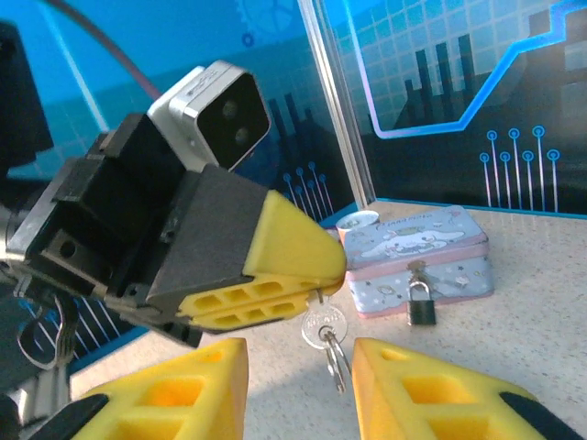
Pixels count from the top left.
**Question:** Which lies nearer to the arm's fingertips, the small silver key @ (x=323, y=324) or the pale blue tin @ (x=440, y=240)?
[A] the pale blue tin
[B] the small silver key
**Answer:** B

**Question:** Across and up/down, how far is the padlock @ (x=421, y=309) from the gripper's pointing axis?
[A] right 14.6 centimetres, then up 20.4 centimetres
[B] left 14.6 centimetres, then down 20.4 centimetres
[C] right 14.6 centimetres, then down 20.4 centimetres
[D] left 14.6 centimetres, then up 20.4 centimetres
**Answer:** C

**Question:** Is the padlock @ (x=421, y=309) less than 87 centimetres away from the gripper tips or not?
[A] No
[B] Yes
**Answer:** B

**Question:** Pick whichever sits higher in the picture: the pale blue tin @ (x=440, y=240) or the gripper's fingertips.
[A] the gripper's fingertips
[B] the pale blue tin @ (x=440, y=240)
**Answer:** B

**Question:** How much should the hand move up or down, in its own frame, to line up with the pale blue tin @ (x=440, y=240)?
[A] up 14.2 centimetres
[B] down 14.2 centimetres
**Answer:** B

